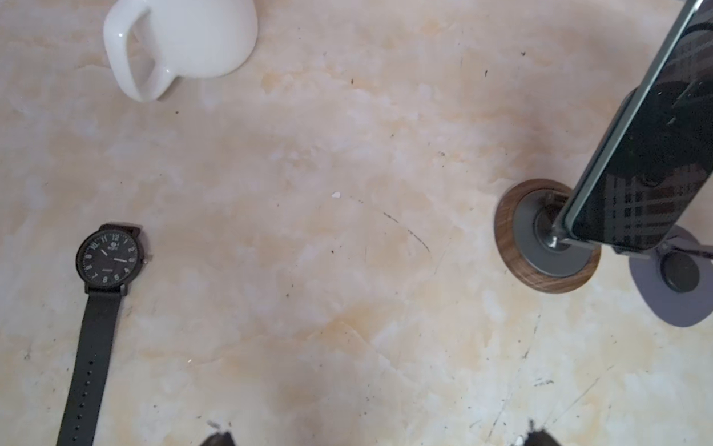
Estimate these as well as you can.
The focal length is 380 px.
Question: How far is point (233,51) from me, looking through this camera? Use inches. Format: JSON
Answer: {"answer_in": 12.4}

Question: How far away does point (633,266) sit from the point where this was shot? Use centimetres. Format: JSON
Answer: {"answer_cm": 32.1}

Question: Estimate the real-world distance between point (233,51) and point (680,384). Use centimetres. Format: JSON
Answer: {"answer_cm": 43.9}

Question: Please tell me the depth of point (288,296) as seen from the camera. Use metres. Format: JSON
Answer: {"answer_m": 0.287}

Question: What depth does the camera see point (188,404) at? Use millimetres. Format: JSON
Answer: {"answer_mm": 260}

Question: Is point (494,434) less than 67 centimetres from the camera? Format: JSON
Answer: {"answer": true}

